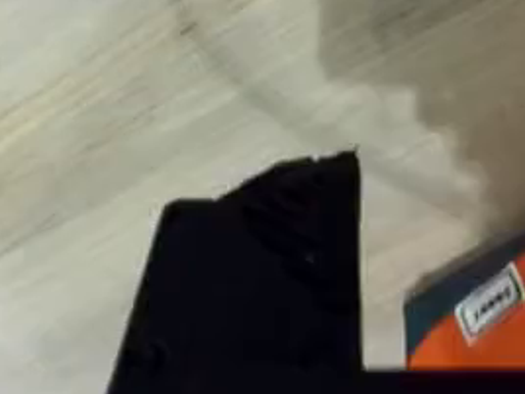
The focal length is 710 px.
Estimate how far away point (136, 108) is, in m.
0.362
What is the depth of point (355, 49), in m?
0.342
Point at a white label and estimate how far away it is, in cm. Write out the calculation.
Location: (492, 300)
Endpoints: (460, 326), (520, 280)
Apparent size = √((520 − 460)² + (326 − 280)²) = 76 px
Real size ≈ 3.5 cm
Distance = focal length × real size ÷ apparent size = 710 × 3.5 ÷ 76 = 32.7 cm
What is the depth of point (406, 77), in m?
0.343
